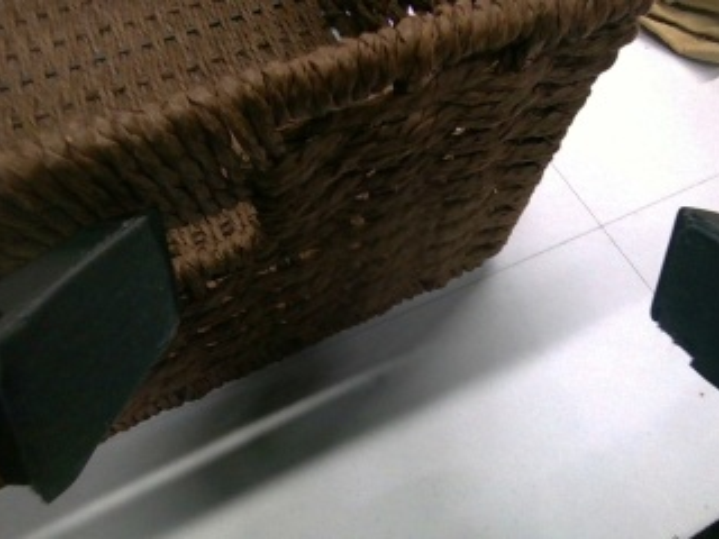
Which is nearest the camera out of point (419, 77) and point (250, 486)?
Point (419, 77).
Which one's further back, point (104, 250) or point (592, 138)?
Point (592, 138).
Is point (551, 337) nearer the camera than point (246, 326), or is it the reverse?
Point (246, 326).
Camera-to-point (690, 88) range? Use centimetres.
24.1 cm.
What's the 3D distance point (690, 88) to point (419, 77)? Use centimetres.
23.2 cm.
